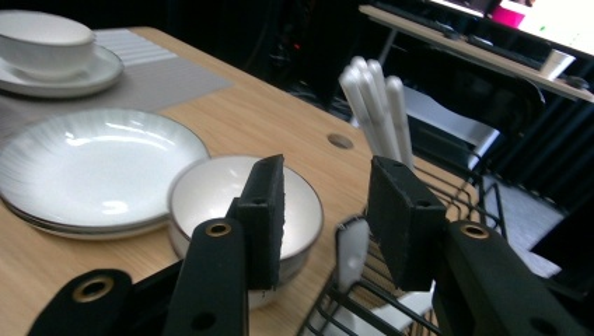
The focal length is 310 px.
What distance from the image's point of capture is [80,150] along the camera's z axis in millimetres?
324

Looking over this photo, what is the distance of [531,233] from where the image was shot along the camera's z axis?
165.0 centimetres

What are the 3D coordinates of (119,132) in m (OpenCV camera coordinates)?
(-0.207, -0.041, 0.355)

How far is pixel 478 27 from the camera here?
1743mm

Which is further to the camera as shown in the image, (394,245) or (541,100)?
(541,100)

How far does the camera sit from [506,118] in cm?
84.8

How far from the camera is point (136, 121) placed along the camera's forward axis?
1.192ft

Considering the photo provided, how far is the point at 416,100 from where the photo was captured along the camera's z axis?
181.5cm

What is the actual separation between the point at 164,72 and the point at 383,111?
0.511 metres

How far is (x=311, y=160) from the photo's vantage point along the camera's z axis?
466 millimetres

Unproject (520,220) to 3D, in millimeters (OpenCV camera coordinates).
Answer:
(1277, 303, 1722)

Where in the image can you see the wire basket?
(391,300)

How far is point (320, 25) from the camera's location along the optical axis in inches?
78.83

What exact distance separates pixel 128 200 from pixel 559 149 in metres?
2.311

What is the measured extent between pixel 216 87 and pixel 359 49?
1398 mm

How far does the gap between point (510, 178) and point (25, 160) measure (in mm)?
2403

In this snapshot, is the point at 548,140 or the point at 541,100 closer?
the point at 541,100

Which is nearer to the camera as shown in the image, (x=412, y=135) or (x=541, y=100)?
(x=541, y=100)
